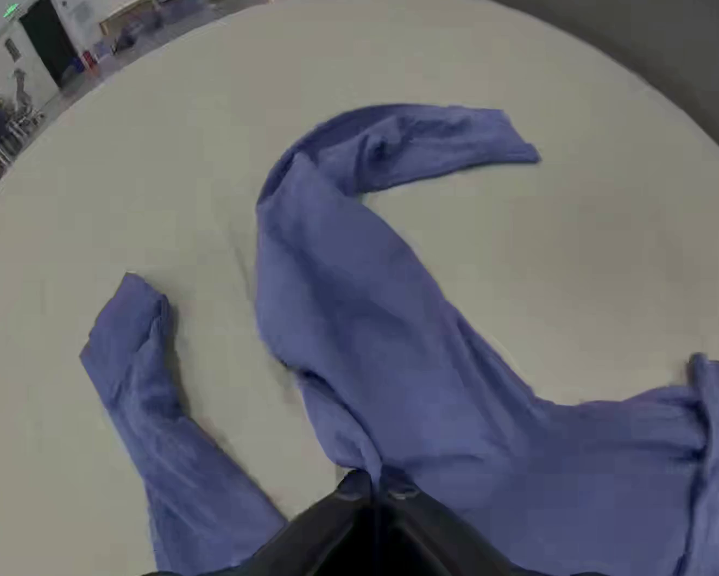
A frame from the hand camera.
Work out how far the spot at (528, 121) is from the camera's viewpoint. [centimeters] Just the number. 26.7
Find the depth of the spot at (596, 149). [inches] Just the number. 10.0
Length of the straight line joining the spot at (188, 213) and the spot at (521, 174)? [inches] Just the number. 10.6
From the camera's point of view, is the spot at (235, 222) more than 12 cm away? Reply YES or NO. YES
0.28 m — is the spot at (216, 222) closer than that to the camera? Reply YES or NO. YES
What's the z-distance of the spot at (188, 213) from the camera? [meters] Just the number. 0.222
